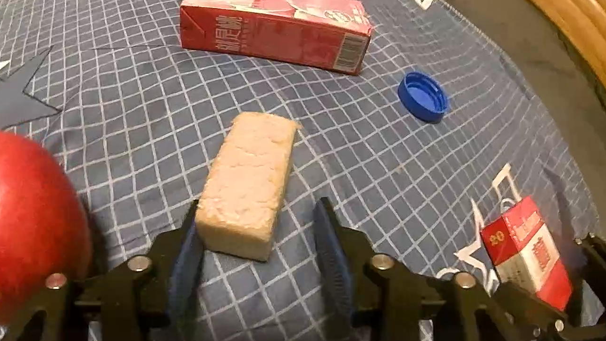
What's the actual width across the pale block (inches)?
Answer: ~1.1 inches
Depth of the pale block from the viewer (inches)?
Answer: ~4.0 inches
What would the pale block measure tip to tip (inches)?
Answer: ~2.3 inches
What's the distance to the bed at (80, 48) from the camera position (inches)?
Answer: ~7.0 inches
